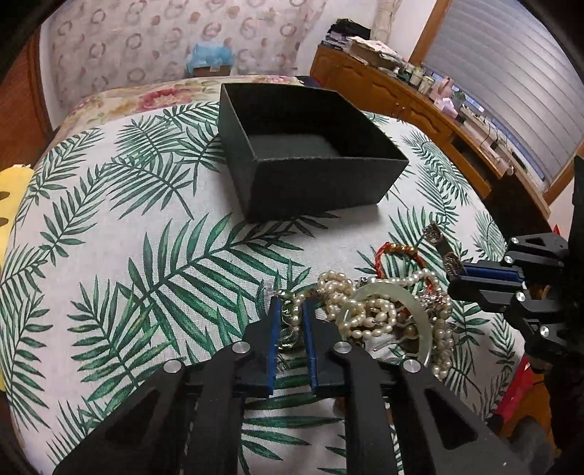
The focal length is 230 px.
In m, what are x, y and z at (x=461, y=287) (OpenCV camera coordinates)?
(0.100, 0.022, 0.103)

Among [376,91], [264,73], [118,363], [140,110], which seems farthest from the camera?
[264,73]

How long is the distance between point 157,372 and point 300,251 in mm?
117

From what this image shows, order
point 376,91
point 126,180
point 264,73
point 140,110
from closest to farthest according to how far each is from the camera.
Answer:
point 126,180 → point 140,110 → point 376,91 → point 264,73

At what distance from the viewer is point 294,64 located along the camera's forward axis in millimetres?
1568

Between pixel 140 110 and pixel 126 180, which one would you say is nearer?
pixel 126 180

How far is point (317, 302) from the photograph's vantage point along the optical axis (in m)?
0.129

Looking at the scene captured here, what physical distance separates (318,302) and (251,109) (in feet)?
0.614

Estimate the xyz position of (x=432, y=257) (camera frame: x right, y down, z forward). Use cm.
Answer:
(13.7, 0.9, 18.8)

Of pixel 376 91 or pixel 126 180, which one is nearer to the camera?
pixel 126 180

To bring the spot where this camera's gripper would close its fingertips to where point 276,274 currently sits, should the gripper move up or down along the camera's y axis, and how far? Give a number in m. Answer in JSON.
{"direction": "up", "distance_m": 0.018}

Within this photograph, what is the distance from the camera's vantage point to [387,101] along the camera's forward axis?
47.34 inches

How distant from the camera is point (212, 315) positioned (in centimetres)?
11.9

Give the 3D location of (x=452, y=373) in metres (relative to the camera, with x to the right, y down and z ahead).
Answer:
(0.136, 0.105, 0.130)

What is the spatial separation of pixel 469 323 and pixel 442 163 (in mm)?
304

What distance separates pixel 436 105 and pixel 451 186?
1242 mm

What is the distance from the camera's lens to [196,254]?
13.5cm

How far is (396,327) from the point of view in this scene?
0.438ft

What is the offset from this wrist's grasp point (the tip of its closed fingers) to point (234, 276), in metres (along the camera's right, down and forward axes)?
(-0.035, -0.018, 0.004)

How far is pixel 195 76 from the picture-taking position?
119.7 centimetres

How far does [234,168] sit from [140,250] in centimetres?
9.1

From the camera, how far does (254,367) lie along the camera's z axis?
7.1 centimetres

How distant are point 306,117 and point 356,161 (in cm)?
12.5

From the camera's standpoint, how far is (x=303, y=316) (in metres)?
0.102

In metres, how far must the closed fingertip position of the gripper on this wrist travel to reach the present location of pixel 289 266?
0.029

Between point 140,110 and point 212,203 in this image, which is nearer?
point 212,203

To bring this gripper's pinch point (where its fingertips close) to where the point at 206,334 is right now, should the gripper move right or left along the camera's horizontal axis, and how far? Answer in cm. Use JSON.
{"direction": "left", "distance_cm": 4.7}
